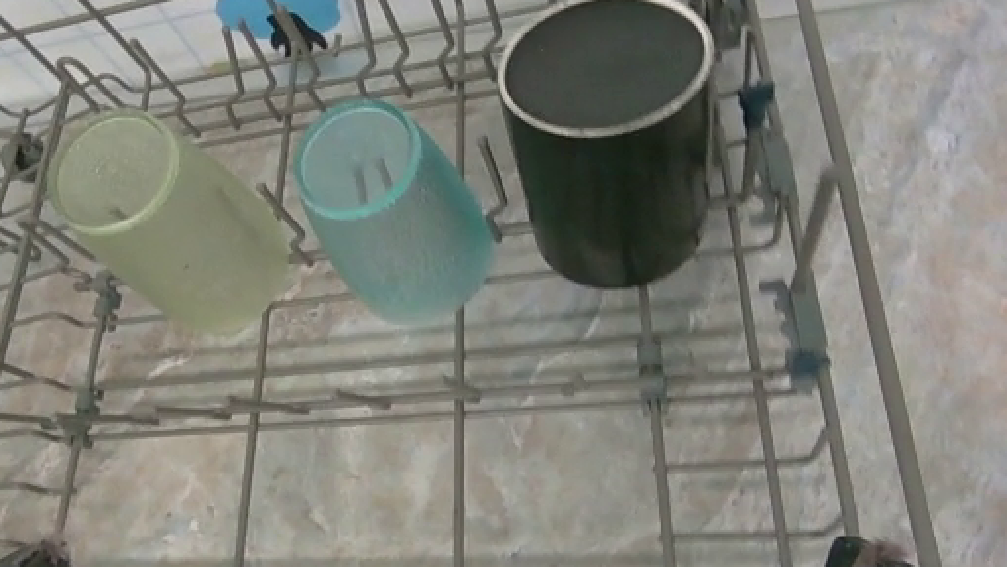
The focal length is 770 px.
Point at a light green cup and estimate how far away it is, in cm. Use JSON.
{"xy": [162, 215], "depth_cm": 31.6}
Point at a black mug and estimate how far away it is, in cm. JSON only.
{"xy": [606, 138], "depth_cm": 27.3}
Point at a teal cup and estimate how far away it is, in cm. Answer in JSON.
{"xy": [390, 207], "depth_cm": 30.2}
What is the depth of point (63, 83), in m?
0.525
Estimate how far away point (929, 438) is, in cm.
33.0
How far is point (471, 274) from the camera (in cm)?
36.3
